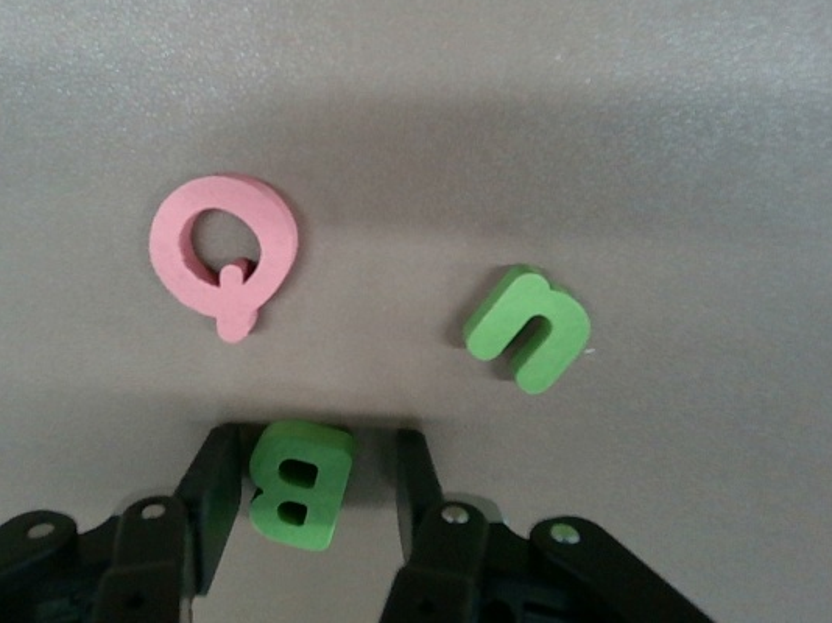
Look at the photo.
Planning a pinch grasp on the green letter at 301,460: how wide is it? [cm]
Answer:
That'd be about 2.4 cm.
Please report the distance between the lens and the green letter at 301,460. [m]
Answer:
0.157 m from the camera.
